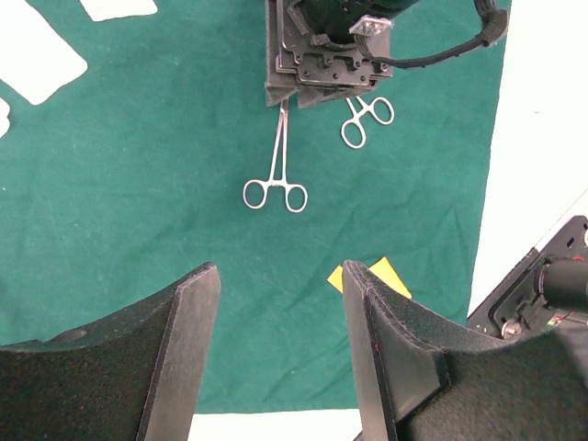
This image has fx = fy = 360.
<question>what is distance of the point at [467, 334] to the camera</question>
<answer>7.4 cm.</answer>
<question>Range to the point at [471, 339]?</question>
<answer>6.8 cm.</answer>
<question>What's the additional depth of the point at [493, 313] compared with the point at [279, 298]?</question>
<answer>8.9 cm.</answer>
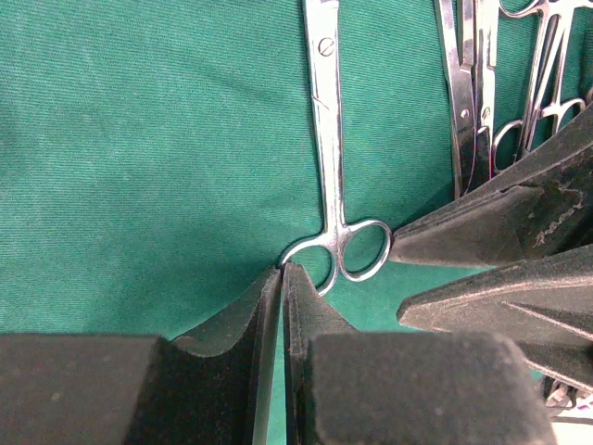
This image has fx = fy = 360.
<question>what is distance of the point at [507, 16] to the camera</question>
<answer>13.5 cm.</answer>
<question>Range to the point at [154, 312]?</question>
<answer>13.4 cm.</answer>
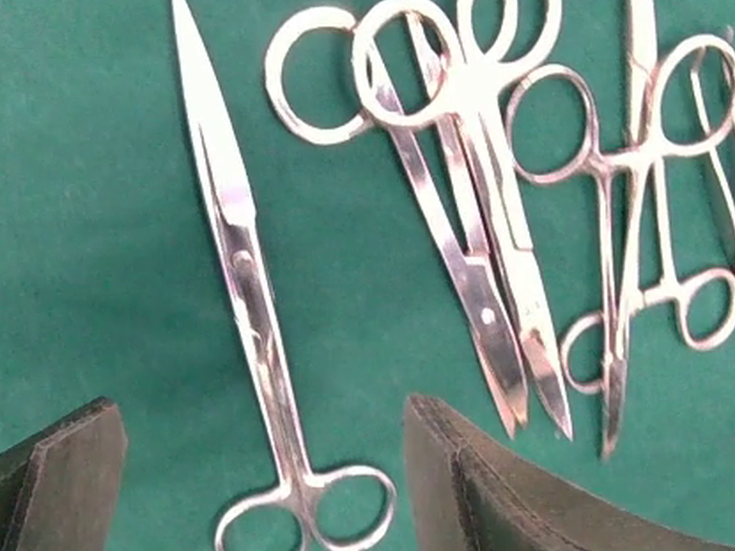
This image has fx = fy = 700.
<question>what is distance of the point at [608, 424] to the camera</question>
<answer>21.9 cm.</answer>
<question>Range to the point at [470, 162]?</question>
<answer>17.5 cm.</answer>
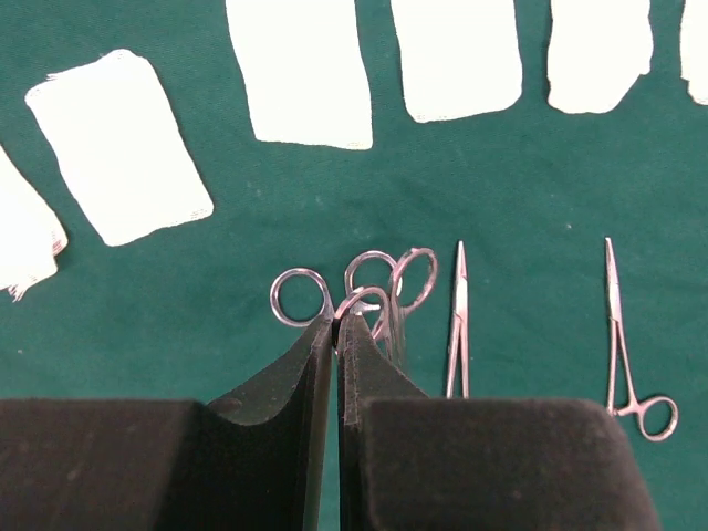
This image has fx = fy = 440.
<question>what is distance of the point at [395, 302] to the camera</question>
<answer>20.5 cm.</answer>
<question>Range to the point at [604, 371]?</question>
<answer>23.1 cm.</answer>
